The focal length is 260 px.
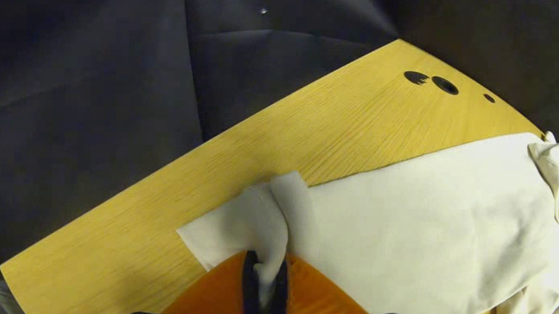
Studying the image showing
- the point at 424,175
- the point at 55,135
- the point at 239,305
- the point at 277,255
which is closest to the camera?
the point at 239,305

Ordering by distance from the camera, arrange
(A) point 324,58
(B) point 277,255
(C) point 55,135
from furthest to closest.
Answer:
1. (A) point 324,58
2. (C) point 55,135
3. (B) point 277,255

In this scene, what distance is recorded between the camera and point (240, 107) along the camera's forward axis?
639 millimetres

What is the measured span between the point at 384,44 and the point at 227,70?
38.3 cm

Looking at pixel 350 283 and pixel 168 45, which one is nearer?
pixel 350 283

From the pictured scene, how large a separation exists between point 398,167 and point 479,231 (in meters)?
0.113

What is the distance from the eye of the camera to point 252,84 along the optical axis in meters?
0.599

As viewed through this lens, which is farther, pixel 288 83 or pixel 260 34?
pixel 288 83

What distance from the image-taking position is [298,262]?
0.131 m

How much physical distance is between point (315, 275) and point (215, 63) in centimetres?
55.3

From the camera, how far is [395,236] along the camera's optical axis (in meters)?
0.171

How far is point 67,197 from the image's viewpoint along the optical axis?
0.496 meters

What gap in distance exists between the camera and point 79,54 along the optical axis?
0.348 meters

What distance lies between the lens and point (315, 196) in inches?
7.49

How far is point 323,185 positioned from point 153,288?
0.491ft

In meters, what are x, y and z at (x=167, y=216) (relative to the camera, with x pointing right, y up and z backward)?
(-0.077, -0.048, -0.162)

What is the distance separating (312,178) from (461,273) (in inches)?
6.34

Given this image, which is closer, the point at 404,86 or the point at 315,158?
the point at 315,158

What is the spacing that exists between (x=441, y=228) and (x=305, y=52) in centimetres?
52.4

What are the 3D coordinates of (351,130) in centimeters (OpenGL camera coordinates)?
(7.5, 3.1, -25.7)

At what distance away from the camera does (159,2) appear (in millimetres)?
387

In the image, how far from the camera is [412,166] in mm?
225

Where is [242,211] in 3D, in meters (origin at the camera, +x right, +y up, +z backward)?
(-0.025, -0.041, -0.166)
